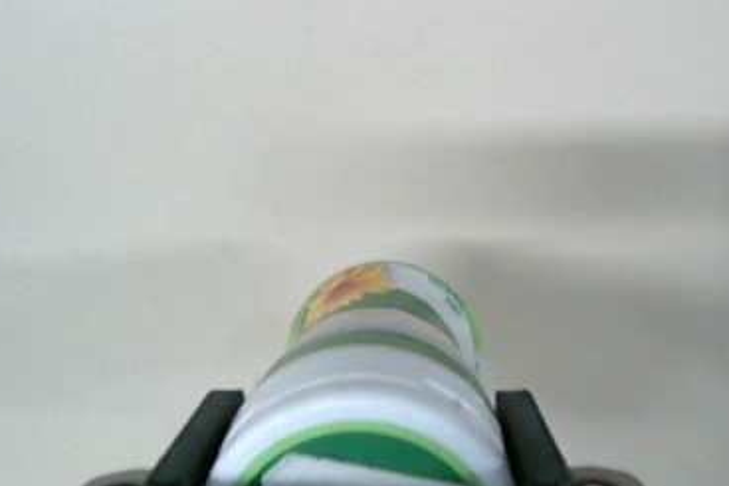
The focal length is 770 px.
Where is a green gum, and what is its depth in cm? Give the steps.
Position in the image: (367, 461)
Edges: (220, 445), (502, 445)
Size in pixels = 502 - 220 = 282 px
Real size ≈ 4.4 cm
Distance = focal length · real size / size in pixels = 770 · 4.4 / 282 = 12.0 cm
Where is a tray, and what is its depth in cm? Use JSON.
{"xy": [16, 56], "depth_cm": 27.7}
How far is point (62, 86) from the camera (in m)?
0.278
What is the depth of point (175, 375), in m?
0.297
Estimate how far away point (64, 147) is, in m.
0.282
